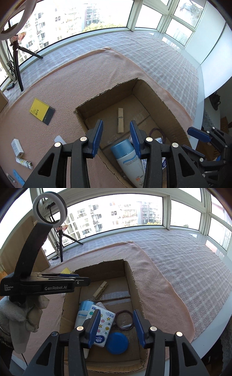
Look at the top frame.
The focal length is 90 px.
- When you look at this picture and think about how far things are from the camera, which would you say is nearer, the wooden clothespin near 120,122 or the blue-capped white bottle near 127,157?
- the blue-capped white bottle
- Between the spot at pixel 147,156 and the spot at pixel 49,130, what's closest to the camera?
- the spot at pixel 147,156
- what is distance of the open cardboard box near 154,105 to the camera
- 224mm
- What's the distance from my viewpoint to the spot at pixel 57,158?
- 46mm
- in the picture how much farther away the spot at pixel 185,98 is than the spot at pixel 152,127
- 101mm
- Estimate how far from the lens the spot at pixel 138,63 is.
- 380mm
